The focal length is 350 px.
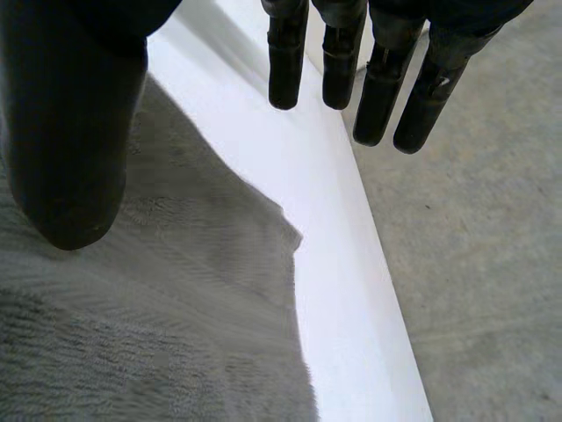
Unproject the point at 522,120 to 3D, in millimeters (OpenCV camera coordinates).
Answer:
(410, -146, 573)

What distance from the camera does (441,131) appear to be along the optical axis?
25.46 inches

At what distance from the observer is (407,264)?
2.004 feet

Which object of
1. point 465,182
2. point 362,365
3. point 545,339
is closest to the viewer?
point 362,365

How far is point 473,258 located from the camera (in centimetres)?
55.6

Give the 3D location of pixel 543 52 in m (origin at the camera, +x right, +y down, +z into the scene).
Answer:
(0.454, -0.267, 0.587)

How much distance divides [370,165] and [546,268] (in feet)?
1.117

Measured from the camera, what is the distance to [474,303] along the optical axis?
1.762 ft

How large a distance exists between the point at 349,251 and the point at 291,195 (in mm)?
155

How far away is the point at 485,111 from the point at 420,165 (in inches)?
5.63

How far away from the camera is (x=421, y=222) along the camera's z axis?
619mm

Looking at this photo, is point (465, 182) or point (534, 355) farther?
point (465, 182)

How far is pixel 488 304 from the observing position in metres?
0.526

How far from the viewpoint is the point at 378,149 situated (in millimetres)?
711

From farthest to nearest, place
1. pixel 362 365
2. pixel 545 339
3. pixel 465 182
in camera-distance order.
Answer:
1. pixel 465 182
2. pixel 545 339
3. pixel 362 365

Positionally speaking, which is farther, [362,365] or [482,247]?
[482,247]

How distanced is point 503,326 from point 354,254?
25.1 centimetres

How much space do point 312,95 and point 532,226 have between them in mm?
417

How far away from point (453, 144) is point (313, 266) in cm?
42.5

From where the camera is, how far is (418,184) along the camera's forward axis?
2.107 ft

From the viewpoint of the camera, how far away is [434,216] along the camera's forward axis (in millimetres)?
609

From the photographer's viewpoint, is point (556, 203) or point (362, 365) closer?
point (362, 365)

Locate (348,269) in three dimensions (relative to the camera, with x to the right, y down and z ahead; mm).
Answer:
(92, 80, 452)
